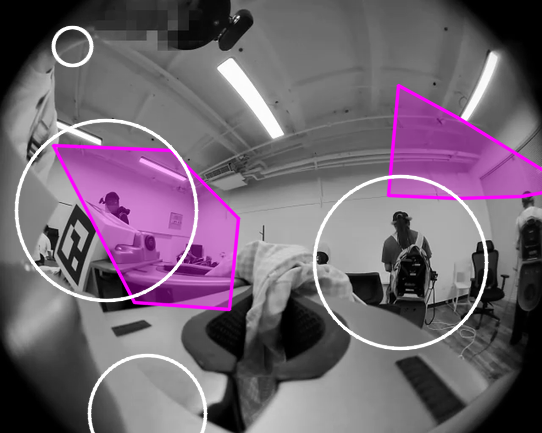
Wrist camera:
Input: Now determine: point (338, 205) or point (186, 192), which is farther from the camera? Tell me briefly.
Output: Farther: point (186, 192)
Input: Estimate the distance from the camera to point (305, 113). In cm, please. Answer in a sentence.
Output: The camera is 205 centimeters from point (305, 113).
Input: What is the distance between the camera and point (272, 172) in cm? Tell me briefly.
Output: Depth: 255 centimeters.
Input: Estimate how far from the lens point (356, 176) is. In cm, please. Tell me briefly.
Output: Depth: 223 centimeters.
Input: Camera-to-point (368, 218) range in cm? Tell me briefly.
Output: About 198 centimeters.
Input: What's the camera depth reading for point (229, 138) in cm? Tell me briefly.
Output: About 241 centimeters.
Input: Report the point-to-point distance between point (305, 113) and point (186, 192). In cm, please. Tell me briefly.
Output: Looks like 432 centimeters.
